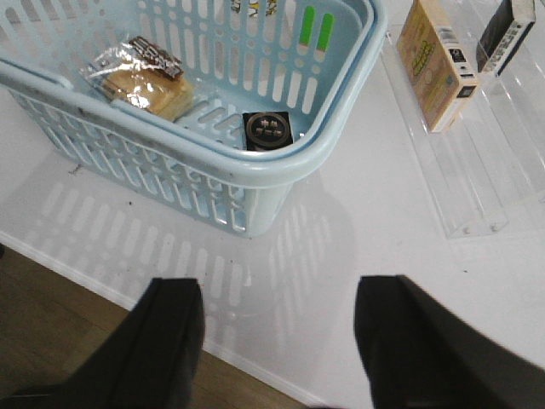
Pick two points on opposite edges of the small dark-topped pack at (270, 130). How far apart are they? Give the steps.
Physical span ≈ 5.1 cm
Endpoints: (245, 133), (290, 128)
Apparent span = √((290 - 245)² + (133 - 128)²) = 45 px
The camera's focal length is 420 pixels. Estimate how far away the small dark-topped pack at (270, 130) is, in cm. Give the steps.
Distance = focal length × physical span / apparent span = 420 × 5.1 / 45 = 47.6 cm
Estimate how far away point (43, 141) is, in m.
0.477
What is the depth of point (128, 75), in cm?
45.6
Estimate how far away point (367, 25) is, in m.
0.337
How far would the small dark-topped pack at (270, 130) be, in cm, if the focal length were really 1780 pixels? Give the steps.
Distance = focal length × physical span / apparent span = 1780 × 5.1 / 45 = 201.7 cm
